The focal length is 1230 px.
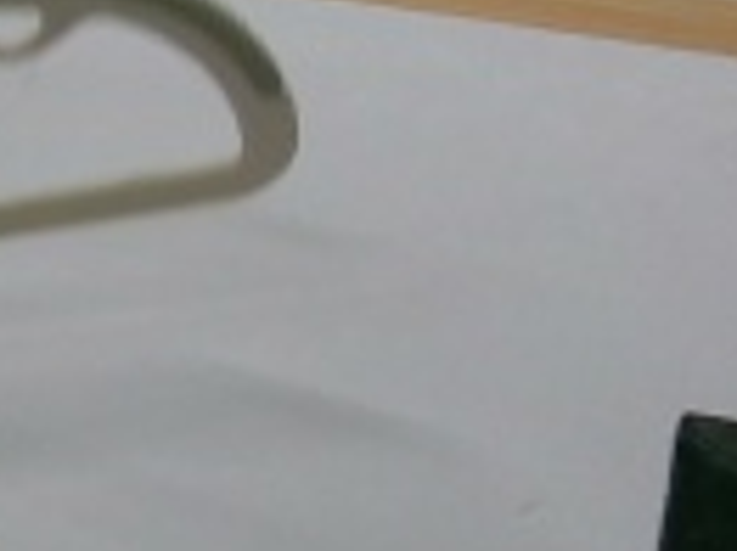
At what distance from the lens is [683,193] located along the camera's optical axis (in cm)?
37.5

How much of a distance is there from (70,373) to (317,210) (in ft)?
0.317

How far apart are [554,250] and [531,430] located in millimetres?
73

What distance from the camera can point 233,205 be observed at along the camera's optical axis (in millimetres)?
373

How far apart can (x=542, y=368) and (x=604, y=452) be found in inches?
1.23

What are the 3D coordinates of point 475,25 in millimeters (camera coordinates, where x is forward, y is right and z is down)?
(470, 34, -88)

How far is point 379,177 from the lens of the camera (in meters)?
0.384

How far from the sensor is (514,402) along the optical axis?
301 millimetres

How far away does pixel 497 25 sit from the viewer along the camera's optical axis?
469 millimetres

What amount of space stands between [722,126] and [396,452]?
175mm

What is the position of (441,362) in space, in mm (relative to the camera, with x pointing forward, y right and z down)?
(312, 16, 22)

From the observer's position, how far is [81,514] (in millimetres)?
266

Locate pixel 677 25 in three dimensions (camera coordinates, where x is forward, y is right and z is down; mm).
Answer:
(492, 107, -89)

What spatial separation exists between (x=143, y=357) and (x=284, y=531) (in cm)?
7.2

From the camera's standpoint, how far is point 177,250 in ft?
1.162

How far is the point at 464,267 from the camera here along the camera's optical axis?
34.5cm

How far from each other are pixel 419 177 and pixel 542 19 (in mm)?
145

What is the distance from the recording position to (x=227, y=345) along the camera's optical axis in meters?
0.318
